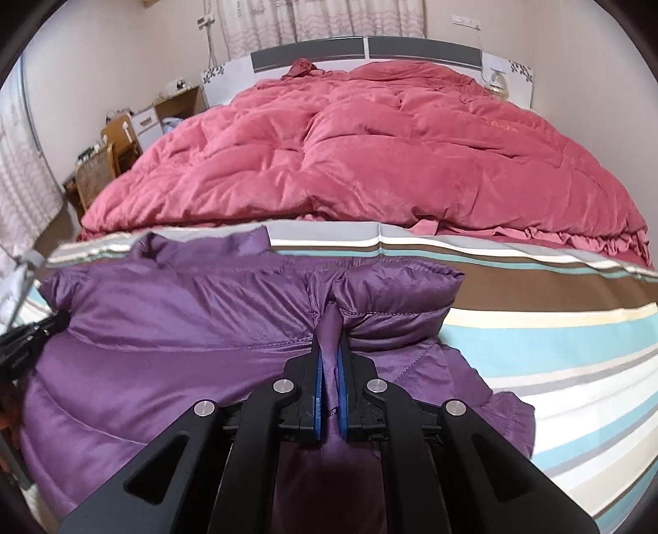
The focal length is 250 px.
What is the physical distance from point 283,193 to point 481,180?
0.341 metres

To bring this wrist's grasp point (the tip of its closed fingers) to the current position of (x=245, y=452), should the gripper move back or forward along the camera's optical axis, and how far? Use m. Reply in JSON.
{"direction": "back", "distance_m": 0.080}

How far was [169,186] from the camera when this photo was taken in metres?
0.422

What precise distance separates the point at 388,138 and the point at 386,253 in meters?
0.317

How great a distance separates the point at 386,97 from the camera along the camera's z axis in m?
0.625

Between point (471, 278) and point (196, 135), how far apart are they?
31.35 inches

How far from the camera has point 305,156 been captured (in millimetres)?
471

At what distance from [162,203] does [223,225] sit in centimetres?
15.7

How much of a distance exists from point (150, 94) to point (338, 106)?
2.418 m

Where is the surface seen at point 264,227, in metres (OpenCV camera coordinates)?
(-0.060, -0.045, 0.227)

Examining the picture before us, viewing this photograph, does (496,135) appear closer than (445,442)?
No

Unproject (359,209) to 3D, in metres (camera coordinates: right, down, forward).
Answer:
(0.043, -0.094, 0.348)

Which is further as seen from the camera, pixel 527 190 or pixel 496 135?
pixel 496 135

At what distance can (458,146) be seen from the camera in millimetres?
417

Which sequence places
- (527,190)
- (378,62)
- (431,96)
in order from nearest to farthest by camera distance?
1. (527,190)
2. (431,96)
3. (378,62)

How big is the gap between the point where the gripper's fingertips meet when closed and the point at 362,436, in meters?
0.067

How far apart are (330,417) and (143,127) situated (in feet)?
7.117

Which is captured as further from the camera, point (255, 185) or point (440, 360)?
point (255, 185)

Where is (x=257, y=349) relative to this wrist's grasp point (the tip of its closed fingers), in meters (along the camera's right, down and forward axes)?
(-0.045, 0.009, 0.017)

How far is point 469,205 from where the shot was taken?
342 mm

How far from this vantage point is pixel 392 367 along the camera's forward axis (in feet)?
0.432

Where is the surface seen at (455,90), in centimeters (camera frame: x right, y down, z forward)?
(66.7, -97.9, 95.5)

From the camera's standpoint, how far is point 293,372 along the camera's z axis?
0.285ft

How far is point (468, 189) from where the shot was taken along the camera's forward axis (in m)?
0.352

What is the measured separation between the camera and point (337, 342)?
0.110 meters

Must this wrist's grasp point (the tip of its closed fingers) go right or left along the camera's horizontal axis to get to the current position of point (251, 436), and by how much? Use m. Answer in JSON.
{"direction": "left", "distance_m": 0.021}

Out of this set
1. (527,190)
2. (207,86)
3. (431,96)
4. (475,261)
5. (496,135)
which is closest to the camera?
(475,261)
